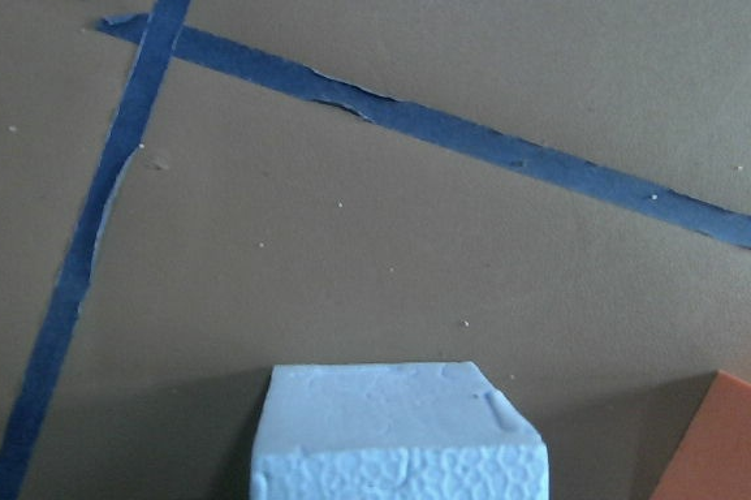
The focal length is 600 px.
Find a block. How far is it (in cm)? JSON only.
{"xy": [374, 431], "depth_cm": 12.9}
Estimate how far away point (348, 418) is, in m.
0.137
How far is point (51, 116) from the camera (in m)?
0.176
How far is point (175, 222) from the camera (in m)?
0.177
